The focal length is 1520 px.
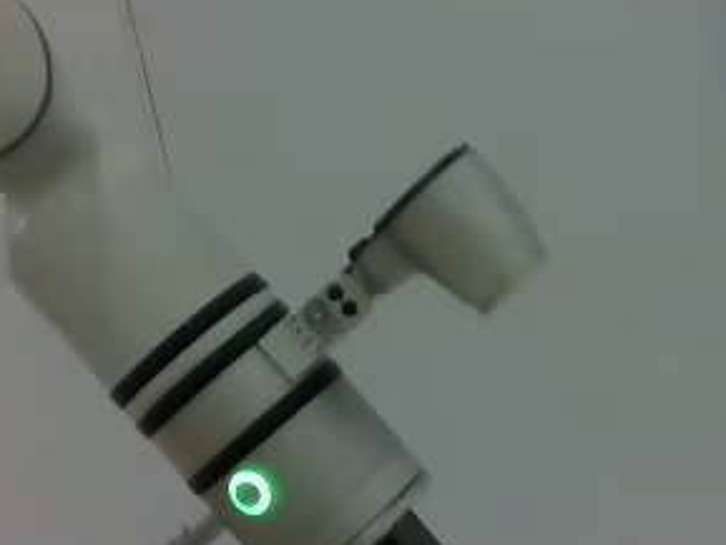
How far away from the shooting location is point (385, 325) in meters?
0.904

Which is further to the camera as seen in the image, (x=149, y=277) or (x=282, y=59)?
(x=282, y=59)

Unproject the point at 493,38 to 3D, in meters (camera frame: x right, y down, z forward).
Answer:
(0.079, -0.142, 0.920)

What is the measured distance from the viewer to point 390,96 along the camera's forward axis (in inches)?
35.80

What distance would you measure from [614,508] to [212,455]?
49.1 centimetres

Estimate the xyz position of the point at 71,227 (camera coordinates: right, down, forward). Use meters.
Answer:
(-0.090, -0.014, 0.484)

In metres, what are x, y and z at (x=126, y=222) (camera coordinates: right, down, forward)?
(-0.074, -0.016, 0.485)

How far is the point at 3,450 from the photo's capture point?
0.863m

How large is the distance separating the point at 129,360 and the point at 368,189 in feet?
1.433

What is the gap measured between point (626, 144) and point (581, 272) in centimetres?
8.5

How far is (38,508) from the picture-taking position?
2.835 feet

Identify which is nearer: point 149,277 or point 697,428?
point 149,277

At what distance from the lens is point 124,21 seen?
883mm

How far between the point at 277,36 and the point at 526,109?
0.155m

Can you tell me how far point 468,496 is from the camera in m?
0.907

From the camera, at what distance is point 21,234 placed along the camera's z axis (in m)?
0.490

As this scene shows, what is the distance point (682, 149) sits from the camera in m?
0.935

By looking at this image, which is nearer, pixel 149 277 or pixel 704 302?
pixel 149 277

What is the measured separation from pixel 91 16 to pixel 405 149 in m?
0.194

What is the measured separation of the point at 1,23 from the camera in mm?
460

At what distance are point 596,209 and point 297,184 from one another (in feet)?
0.604
